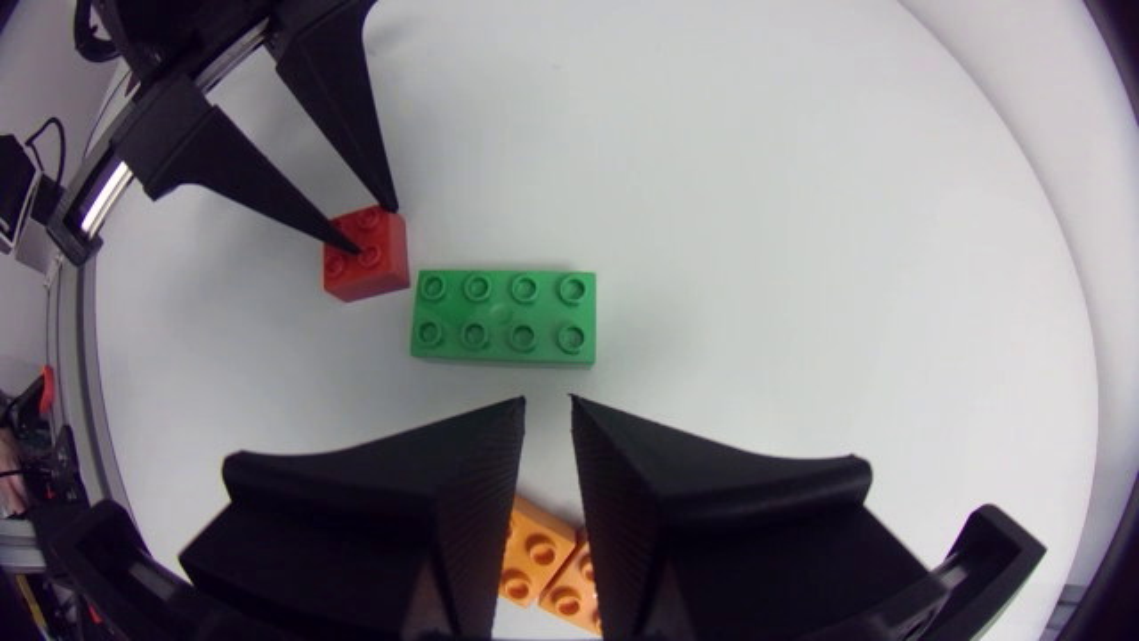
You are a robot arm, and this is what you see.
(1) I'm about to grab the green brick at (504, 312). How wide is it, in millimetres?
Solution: 31
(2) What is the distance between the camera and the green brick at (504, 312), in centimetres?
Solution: 13.5
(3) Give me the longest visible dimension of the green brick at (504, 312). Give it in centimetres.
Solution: 6.3
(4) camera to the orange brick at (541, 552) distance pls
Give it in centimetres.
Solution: 11.5
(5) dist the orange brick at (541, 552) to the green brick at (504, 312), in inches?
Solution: 3.3
